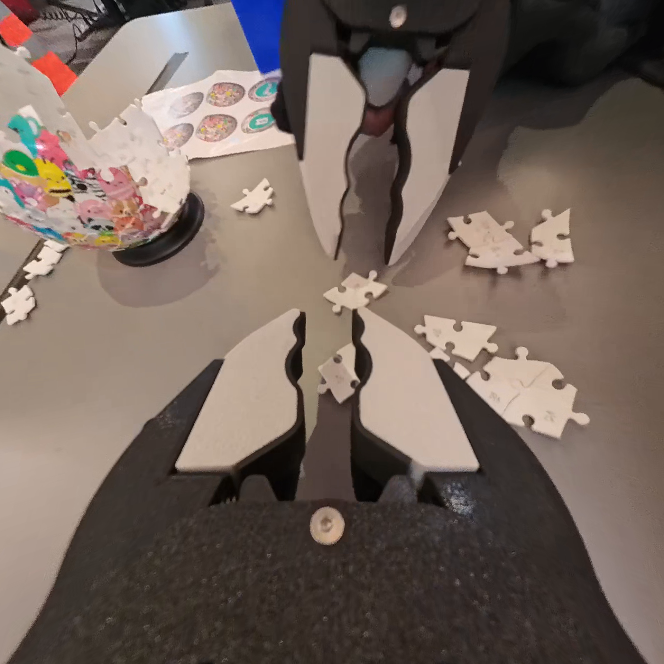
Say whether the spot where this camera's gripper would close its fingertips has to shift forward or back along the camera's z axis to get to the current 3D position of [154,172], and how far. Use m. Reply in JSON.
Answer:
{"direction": "forward", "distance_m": 0.095}

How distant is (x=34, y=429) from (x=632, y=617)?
0.337m

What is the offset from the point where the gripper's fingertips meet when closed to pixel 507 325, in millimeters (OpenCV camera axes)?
(105, 6, 21)

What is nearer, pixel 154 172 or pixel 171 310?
pixel 171 310

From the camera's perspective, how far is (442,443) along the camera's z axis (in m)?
0.067

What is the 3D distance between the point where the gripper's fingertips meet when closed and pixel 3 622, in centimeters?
23.8

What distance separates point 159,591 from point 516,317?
190 mm

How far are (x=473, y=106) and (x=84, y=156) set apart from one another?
20.1 cm

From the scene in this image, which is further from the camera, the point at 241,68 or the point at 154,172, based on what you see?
the point at 241,68

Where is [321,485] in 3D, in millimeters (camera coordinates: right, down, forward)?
(-6, 82, 149)

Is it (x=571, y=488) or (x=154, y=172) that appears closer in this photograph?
(x=571, y=488)

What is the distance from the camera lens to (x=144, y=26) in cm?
44.9

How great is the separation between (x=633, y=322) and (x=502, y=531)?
17.4 cm

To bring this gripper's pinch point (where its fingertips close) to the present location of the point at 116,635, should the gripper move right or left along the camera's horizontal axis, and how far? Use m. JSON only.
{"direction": "left", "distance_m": 0.028}

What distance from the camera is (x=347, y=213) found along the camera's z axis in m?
0.221

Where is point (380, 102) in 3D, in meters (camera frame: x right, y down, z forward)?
(0.028, -0.130, 0.158)

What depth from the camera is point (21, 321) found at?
235mm

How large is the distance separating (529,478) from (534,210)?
0.201m

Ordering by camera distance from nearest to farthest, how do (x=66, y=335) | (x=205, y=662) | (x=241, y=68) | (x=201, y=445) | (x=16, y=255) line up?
1. (x=205, y=662)
2. (x=201, y=445)
3. (x=66, y=335)
4. (x=16, y=255)
5. (x=241, y=68)

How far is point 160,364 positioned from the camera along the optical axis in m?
0.195

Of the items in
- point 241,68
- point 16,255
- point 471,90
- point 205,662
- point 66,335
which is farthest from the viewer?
point 241,68

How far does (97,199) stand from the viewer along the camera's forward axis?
16.2 cm

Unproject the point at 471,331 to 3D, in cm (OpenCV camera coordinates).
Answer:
(8.3, 0.0, 16.5)

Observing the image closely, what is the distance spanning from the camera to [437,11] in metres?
0.113

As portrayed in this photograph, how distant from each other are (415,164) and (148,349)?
21.0 centimetres

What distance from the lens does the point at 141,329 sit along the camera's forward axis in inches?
8.27

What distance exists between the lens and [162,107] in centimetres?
33.6
